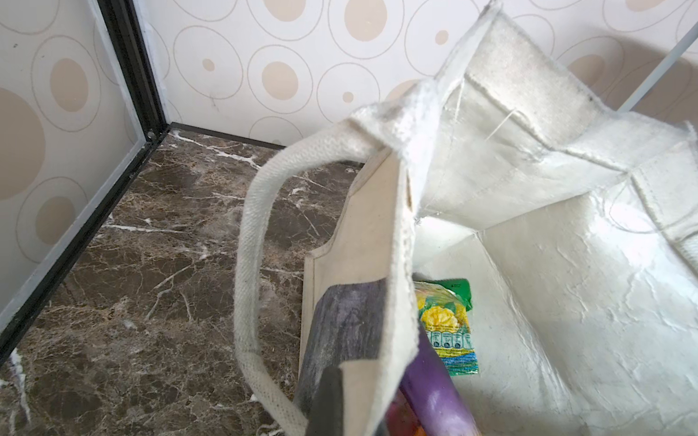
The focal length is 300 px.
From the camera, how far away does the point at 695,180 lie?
168mm

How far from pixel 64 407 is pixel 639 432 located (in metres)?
0.462

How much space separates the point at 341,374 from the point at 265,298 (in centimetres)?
30.1

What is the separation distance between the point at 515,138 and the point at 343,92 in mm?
372

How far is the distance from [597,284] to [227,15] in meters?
0.504

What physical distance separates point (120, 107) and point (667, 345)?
66.6 centimetres

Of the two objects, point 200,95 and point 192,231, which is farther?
point 200,95

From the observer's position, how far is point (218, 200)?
0.426 meters

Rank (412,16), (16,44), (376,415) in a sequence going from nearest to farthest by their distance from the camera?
(376,415), (16,44), (412,16)

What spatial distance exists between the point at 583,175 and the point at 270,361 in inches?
12.24

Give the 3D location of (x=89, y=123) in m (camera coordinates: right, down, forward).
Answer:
(-0.358, -0.121, 0.401)

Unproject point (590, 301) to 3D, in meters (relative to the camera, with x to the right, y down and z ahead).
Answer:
(0.181, 0.058, 0.227)

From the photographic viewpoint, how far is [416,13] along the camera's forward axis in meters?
0.402

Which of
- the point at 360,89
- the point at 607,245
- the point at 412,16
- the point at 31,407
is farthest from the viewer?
the point at 360,89

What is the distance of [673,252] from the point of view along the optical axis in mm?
184

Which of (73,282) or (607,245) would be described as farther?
(73,282)

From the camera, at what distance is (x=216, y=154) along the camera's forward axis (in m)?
0.479

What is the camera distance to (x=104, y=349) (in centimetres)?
29.0

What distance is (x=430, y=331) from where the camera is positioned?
0.831ft

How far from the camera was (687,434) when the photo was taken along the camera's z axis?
0.199m

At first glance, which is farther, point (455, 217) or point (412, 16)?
point (412, 16)

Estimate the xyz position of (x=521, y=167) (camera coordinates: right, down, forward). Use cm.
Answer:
(10.2, -2.8, 17.8)

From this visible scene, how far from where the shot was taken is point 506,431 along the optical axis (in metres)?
0.263
